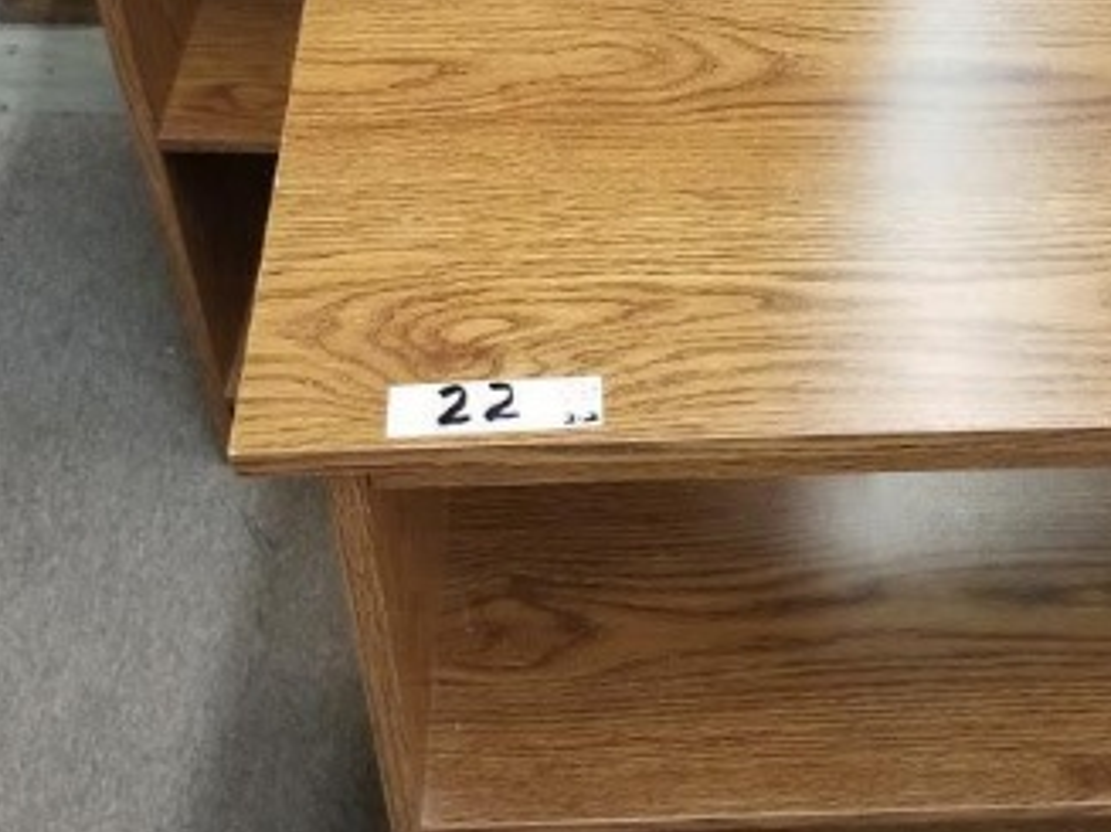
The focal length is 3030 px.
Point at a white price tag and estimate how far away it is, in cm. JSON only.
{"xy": [494, 409], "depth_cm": 131.0}
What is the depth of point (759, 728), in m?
1.559
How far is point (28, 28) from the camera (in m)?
2.291
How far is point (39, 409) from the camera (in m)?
2.094
